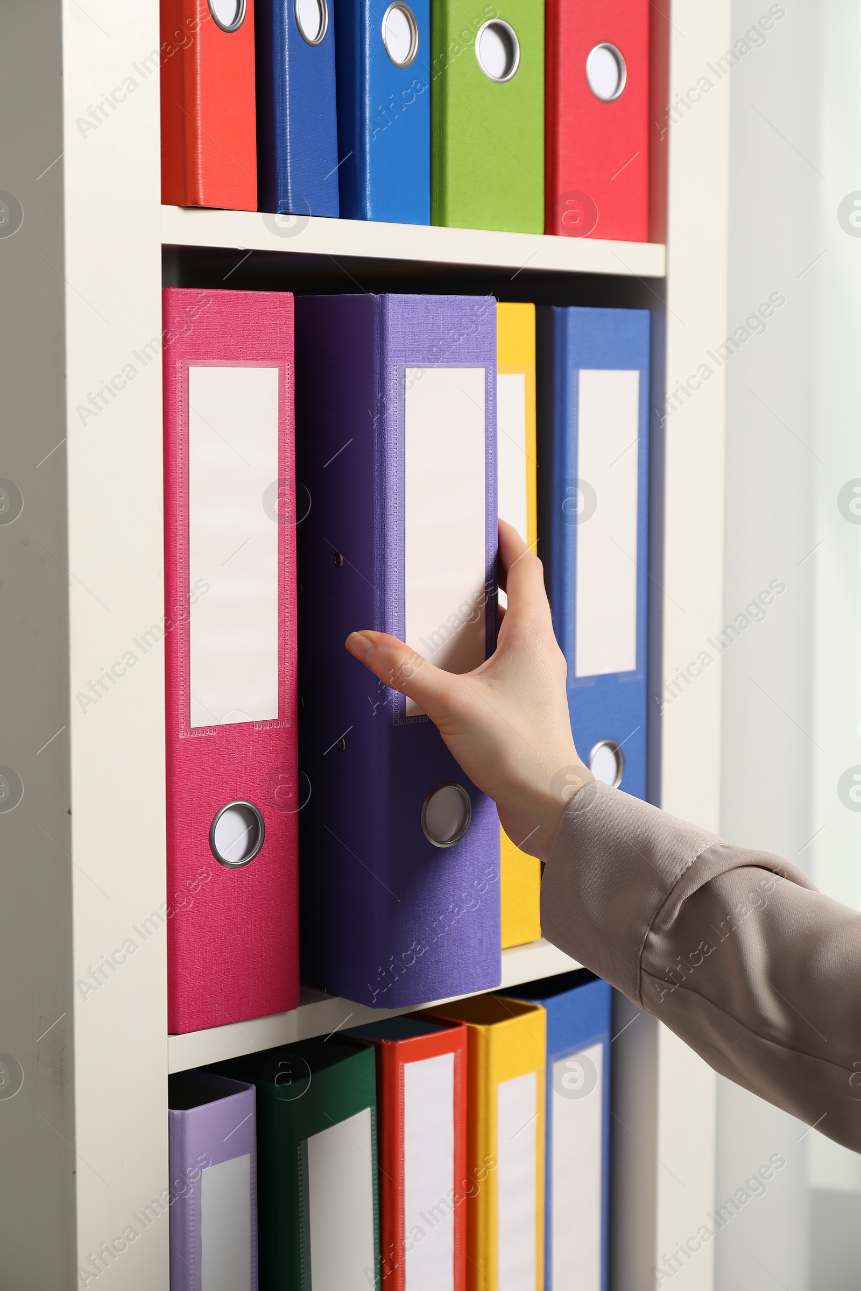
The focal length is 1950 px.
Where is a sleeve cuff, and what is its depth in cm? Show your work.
Position in the image: (613, 879)
Opposite edges: (587, 967), (636, 799)
Span in the image = √((636 - 587)² + (967 - 799)²) = 175 px
Actual span ≈ 7.8 cm
Depth = focal length × actual span / span in the image = 1950 × 7.8 / 175 = 86.9 cm
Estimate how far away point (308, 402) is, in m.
0.922
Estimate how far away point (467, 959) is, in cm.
92.2
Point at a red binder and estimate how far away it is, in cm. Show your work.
Position in the image: (230, 656)
Opposite edges: (230, 295), (230, 1018)
Span in the image = 1018 - 295 = 723 px
Actual span ≈ 32.1 cm
Depth = focal length × actual span / span in the image = 1950 × 32.1 / 723 = 86.6 cm
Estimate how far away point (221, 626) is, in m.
0.862
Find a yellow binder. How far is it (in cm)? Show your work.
Position in the image: (527, 526)
Opposite edges: (516, 309), (522, 944)
Span in the image = √((522 - 516)² + (944 - 309)²) = 635 px
Actual span ≈ 31.7 cm
Depth = focal length × actual span / span in the image = 1950 × 31.7 / 635 = 97.3 cm
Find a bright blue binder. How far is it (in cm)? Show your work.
Position in the image: (598, 523)
Opposite edges: (586, 310), (609, 782)
Span in the image = √((609 - 586)² + (782 - 310)²) = 473 px
Actual span ≈ 24.4 cm
Depth = focal length × actual span / span in the image = 1950 × 24.4 / 473 = 100.6 cm
